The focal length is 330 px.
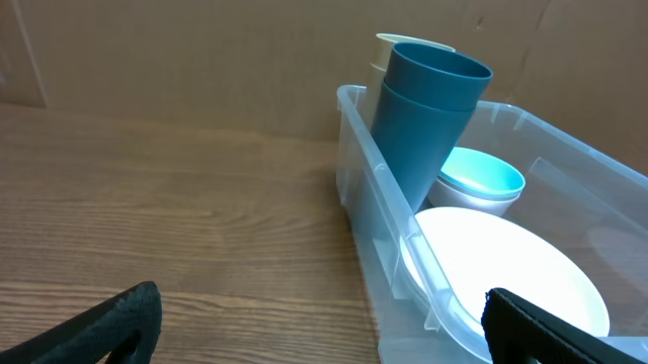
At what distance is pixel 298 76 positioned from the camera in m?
0.56

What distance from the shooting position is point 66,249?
310 millimetres

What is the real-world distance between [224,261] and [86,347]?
0.27 meters

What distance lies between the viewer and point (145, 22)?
19.89 inches

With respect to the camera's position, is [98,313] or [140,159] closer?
[98,313]

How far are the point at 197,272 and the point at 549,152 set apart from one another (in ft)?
1.43

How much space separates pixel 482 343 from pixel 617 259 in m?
0.30

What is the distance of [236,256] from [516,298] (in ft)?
0.95

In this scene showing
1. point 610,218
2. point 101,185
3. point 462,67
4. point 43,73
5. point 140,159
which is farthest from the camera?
point 43,73

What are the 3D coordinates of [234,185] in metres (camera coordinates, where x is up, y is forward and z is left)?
(-0.003, 0.444, 0.123)

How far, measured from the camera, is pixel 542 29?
0.53 m

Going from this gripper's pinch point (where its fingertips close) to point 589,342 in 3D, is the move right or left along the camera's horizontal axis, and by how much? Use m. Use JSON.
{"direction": "right", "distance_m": 0.052}

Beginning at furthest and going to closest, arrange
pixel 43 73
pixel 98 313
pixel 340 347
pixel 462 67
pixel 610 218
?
1. pixel 43 73
2. pixel 610 218
3. pixel 462 67
4. pixel 340 347
5. pixel 98 313

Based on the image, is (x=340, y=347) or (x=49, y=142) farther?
(x=49, y=142)

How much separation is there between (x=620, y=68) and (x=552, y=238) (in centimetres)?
39.4

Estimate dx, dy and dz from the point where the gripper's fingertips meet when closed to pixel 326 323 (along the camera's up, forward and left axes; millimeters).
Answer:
(-87, 187, -2)

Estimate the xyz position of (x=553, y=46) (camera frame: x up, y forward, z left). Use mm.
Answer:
(231, 547, -383)

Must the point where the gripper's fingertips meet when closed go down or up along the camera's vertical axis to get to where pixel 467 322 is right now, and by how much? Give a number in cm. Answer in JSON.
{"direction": "down", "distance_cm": 2.7}

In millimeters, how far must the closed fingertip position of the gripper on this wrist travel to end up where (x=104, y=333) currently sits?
53

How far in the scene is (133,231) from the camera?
344 mm

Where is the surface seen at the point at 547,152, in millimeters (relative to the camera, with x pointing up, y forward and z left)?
(40, 416, -283)

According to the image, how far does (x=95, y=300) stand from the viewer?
0.27 metres

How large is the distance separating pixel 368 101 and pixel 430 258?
26.0cm

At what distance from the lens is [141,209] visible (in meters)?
0.38

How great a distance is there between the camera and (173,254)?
1.063ft

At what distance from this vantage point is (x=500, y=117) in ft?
1.57

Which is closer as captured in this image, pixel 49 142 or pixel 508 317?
pixel 508 317
